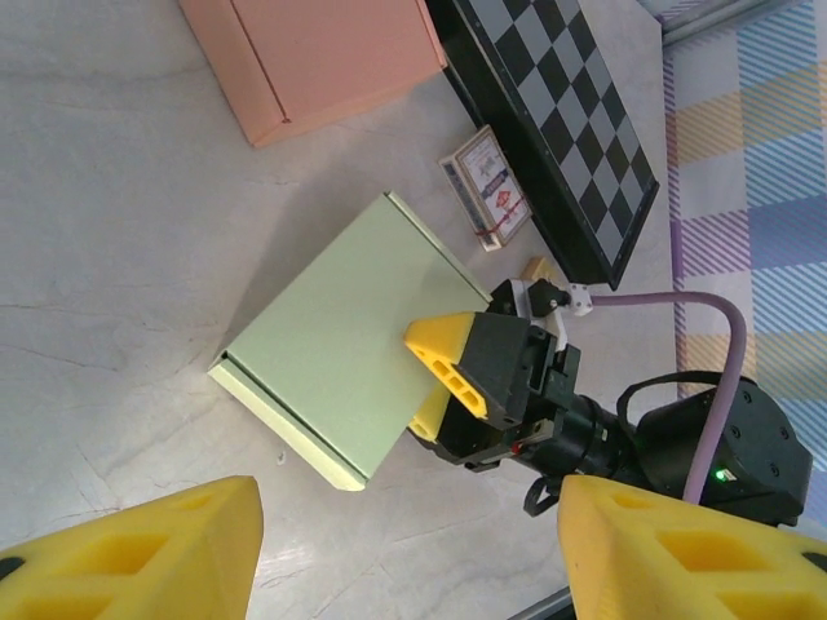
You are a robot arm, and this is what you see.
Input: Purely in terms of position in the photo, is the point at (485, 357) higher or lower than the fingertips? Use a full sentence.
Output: The point at (485, 357) is higher in the photo.
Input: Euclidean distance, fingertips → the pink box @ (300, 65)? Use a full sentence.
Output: The pink box @ (300, 65) is located 0.26 m from the end effector's fingertips.
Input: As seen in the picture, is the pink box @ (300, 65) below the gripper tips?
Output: No.
